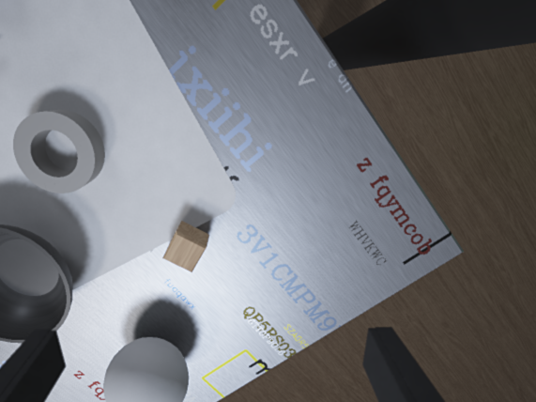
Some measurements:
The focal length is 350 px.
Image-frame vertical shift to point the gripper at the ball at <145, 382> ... down
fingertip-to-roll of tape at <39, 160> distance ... 8 inches
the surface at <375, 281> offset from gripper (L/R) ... right 5 inches
